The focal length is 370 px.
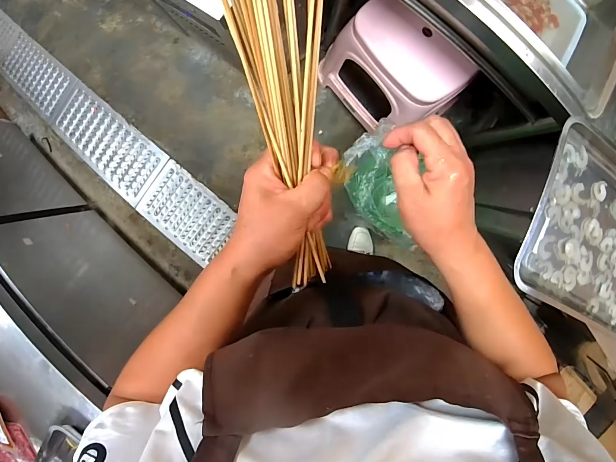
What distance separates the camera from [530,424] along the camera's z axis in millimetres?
204

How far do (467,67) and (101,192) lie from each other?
135.5cm

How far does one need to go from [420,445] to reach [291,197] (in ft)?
0.639

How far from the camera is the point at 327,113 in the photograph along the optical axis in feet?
4.164

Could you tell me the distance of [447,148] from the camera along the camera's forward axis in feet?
0.872

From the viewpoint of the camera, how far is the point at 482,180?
857 mm

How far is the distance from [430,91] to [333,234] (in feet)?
2.262

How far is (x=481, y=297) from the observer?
29.3cm

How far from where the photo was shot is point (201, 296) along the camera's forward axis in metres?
0.295

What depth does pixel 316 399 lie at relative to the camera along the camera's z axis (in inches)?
8.23

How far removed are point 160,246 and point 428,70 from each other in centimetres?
110.8

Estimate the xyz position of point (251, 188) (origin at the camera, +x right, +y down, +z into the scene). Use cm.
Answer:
(-4.4, -3.4, 28.5)

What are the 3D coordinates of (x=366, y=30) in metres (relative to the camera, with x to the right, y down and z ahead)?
(0.143, -0.466, 0.761)

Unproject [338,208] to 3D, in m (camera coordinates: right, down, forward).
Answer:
(0.111, -0.081, 1.317)

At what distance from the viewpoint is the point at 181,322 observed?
0.299 metres

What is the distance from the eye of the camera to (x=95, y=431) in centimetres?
23.2

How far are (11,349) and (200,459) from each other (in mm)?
664
